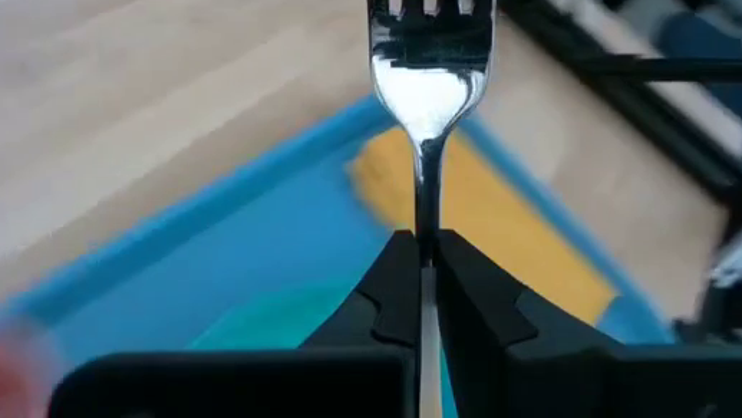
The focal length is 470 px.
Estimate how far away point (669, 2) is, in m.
0.760
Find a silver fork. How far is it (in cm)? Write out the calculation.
Location: (432, 46)
Edge pixels: (373, 83), (485, 83)
Size in the image = 485 − 373 = 112 px
True size ≈ 2.3 cm
Depth = focal length × true size / size in the image = 470 × 2.3 / 112 = 9.7 cm
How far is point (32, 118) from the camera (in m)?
0.325
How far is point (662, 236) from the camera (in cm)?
49.8
